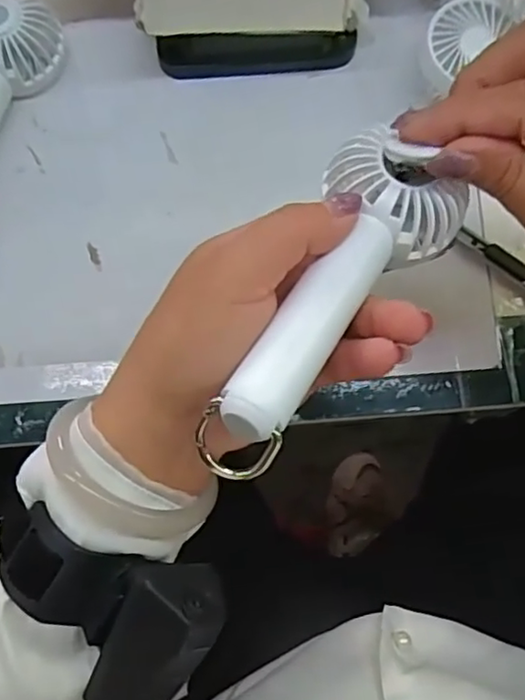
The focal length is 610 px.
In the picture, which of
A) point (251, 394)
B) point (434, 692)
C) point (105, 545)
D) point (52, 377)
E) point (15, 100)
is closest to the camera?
point (251, 394)

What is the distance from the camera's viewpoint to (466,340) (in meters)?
0.350

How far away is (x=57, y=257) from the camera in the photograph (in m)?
0.357

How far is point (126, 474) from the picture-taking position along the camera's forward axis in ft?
0.713

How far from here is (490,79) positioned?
0.758 ft

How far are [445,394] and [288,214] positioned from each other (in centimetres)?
16.9

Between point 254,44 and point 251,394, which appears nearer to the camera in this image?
point 251,394

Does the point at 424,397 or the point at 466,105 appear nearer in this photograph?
the point at 466,105

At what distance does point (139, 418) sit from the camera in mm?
221

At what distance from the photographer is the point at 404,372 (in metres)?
0.346

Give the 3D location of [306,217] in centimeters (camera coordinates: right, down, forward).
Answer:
(1.5, -4.7, 22.4)

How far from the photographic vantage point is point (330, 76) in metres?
0.385

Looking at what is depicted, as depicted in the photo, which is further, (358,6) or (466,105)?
(358,6)

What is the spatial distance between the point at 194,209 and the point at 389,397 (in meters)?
0.156

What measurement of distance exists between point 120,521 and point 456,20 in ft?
1.032

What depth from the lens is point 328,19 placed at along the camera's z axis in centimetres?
35.6

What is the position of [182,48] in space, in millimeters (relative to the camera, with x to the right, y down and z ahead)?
(-47, -173, 370)

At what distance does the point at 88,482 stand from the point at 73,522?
0.054 feet

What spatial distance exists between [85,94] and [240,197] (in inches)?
4.49

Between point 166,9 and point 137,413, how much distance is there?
24.9cm

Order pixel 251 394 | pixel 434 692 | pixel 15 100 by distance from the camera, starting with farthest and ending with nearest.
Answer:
pixel 15 100
pixel 434 692
pixel 251 394

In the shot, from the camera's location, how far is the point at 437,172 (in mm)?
232

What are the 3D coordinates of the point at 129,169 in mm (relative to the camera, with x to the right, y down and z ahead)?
(-79, -105, 368)
